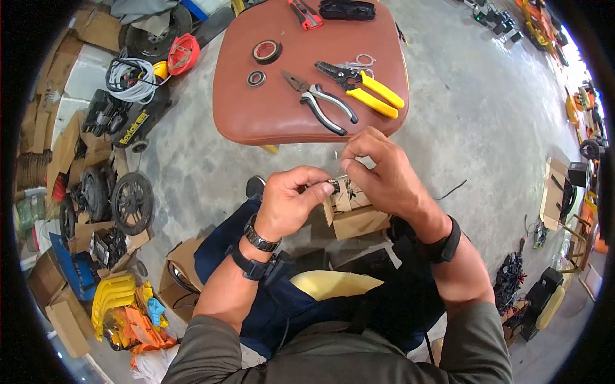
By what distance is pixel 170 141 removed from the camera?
853 mm

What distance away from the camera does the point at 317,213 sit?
33.37 inches

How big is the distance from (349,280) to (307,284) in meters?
0.122

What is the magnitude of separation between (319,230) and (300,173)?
607 mm

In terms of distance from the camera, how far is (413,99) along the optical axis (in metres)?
0.689

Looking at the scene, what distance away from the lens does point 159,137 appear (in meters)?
0.863

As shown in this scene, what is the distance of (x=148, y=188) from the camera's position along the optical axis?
86.9 centimetres

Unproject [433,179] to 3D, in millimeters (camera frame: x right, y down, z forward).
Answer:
(511, -65, 715)

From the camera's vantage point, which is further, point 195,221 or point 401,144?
point 195,221

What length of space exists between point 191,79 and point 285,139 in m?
0.958

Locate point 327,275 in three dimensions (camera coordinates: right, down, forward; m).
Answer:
(0.045, 0.245, 0.567)

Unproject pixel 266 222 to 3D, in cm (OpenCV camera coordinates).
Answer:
(-6.3, 3.7, 26.2)

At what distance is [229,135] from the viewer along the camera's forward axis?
0.340 m

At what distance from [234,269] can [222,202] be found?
646 mm

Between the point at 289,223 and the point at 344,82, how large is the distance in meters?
0.244

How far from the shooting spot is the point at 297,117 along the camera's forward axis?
313 millimetres

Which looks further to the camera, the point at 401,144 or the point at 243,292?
the point at 401,144

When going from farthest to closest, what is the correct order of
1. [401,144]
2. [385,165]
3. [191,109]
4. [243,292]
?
[191,109], [401,144], [243,292], [385,165]

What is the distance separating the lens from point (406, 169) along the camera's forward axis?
0.213 metres

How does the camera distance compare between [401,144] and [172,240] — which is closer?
[401,144]

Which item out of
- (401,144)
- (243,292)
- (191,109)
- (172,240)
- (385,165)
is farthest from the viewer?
(172,240)

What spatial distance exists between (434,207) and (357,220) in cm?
42.4

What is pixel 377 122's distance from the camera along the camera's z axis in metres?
0.299
